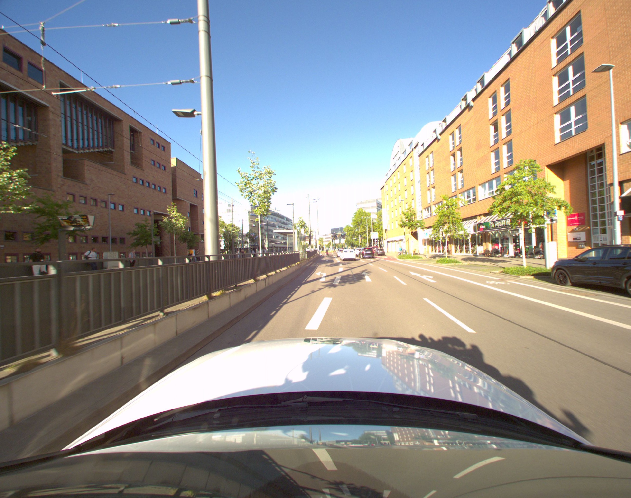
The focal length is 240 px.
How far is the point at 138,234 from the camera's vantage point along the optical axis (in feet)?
102

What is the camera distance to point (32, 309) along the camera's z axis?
2.23 m

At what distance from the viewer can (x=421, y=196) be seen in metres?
42.7

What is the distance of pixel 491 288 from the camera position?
8.86 m

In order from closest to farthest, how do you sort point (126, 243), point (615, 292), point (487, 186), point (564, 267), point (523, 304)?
point (523, 304) → point (615, 292) → point (564, 267) → point (487, 186) → point (126, 243)

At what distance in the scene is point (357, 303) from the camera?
21.7 feet

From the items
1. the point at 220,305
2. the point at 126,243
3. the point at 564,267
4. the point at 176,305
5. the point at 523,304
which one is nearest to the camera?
the point at 176,305

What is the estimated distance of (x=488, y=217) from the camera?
25.1m

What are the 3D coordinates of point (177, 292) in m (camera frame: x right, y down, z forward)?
(-2.57, 0.80, 4.27)

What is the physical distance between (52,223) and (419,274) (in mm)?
29800

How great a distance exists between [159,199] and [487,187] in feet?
152

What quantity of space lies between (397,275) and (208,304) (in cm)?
1074

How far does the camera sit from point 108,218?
1162 inches

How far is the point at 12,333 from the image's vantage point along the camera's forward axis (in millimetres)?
2080

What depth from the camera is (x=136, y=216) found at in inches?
1336

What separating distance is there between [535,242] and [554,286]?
14768 millimetres

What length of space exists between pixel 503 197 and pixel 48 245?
3820cm

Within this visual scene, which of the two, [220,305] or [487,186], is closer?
[220,305]

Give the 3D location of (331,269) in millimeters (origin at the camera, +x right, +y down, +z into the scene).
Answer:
(930, 1632, 18267)

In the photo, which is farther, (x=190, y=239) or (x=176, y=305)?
(x=190, y=239)

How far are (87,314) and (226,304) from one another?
10.4 feet

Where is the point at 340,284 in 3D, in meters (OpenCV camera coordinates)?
(0.91, 1.60, 10.30)

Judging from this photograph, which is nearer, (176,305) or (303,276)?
(176,305)
